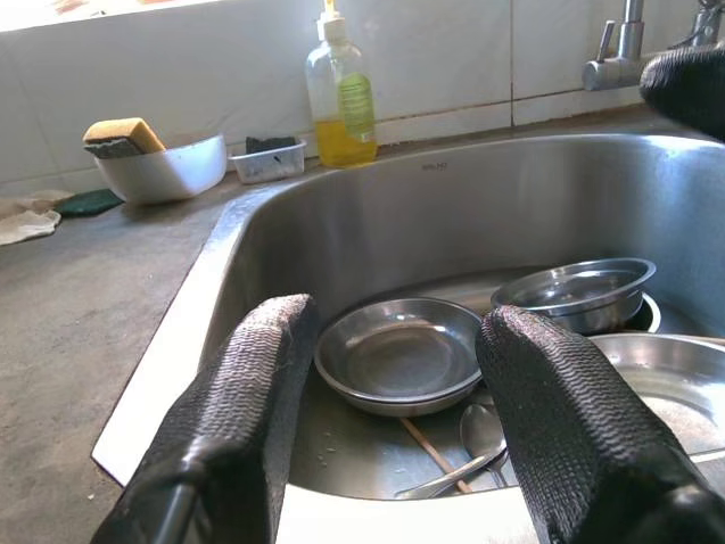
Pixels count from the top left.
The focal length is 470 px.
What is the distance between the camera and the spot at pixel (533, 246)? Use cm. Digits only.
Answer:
56.6
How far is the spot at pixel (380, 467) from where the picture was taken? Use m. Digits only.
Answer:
0.388
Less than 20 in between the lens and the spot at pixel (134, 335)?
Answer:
yes
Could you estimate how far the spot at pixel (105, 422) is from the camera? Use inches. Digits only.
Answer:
7.1
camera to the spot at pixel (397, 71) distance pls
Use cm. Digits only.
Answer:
55.1
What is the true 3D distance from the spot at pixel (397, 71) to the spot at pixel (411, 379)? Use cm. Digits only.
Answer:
36.0
